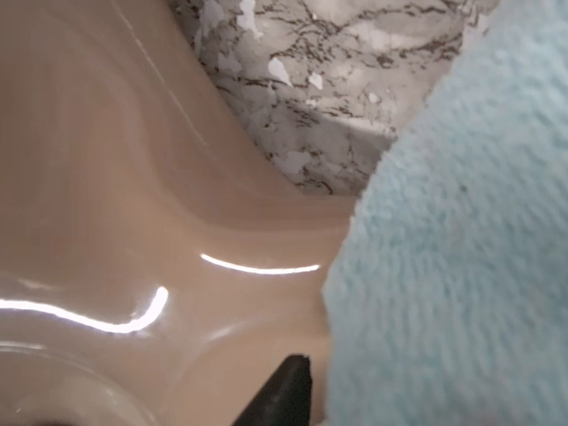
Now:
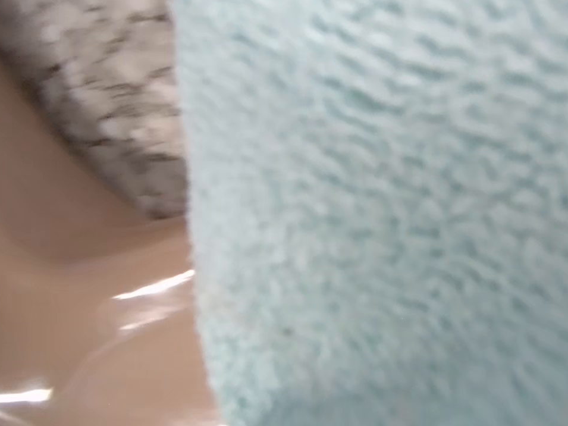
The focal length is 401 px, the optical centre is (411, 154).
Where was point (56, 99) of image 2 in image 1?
[219, 23]
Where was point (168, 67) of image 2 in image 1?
[388, 7]
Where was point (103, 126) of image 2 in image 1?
[272, 64]
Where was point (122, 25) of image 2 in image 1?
out of view
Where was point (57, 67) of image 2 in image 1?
out of view
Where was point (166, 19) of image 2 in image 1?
out of view
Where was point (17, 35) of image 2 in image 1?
out of view
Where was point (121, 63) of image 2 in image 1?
out of view
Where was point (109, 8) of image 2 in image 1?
out of view
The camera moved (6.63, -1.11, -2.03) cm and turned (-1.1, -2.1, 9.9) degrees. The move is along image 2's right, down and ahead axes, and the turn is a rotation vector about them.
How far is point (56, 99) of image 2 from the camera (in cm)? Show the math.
In image 1: (219, 23)
Lens distortion: small, but non-square pixels can throw off triangulation
Depth by eye ~ 14.3 cm
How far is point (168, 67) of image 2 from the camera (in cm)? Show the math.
In image 1: (388, 7)
Lens distortion: small, but non-square pixels can throw off triangulation
Depth by eye ~ 12.2 cm
